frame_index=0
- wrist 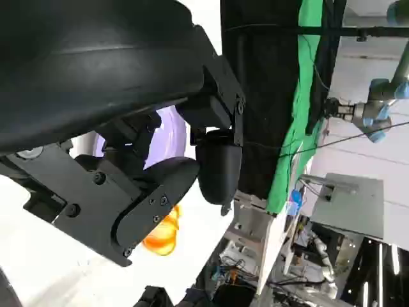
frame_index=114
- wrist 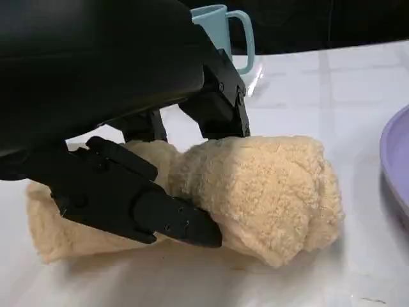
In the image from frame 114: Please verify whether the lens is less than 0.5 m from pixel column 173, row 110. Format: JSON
{"answer": true}
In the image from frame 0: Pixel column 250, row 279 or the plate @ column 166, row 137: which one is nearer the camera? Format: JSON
{"answer": "plate @ column 166, row 137"}
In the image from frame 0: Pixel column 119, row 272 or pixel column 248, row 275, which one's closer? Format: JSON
{"answer": "pixel column 119, row 272"}
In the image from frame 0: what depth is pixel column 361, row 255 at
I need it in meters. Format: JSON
{"answer_m": 3.15}
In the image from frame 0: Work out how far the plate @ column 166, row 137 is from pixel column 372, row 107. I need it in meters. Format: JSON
{"answer_m": 1.08}
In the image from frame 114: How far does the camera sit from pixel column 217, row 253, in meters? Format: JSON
{"answer_m": 0.15}
